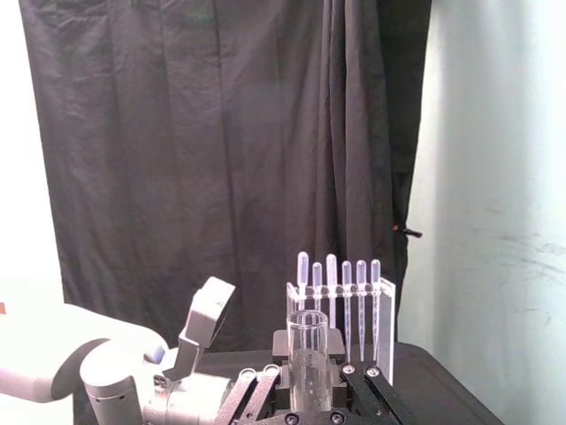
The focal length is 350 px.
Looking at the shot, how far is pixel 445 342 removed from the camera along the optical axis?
115.0 cm

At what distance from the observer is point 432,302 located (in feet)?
4.04

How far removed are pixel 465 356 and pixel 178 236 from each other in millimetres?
1003

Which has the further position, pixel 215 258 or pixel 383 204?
pixel 215 258

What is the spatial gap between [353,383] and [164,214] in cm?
117.7

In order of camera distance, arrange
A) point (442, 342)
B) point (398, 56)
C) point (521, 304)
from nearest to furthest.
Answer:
point (521, 304), point (398, 56), point (442, 342)

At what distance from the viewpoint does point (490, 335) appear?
3.032 ft

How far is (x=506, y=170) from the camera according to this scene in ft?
2.79

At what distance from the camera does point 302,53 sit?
1134mm

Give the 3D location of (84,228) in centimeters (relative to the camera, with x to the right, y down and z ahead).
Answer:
(-73.1, 3.9, 125.1)

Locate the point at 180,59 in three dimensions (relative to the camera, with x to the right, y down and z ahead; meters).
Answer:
(-0.355, -0.532, 1.164)

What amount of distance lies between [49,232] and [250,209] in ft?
2.46

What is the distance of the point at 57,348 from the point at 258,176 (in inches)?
34.53

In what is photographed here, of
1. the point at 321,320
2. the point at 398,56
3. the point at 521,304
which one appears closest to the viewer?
the point at 321,320

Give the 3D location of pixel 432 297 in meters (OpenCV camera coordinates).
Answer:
(0.519, 0.283, 1.229)

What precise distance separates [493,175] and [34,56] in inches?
59.56

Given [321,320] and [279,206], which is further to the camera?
[279,206]

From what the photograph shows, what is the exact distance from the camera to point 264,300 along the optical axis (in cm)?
122.9

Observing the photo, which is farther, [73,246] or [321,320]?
[73,246]

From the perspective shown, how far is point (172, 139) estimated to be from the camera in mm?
1194

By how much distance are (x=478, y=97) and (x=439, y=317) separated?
2.344 feet

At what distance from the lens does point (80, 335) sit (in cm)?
38.6

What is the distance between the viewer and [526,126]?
2.568 ft
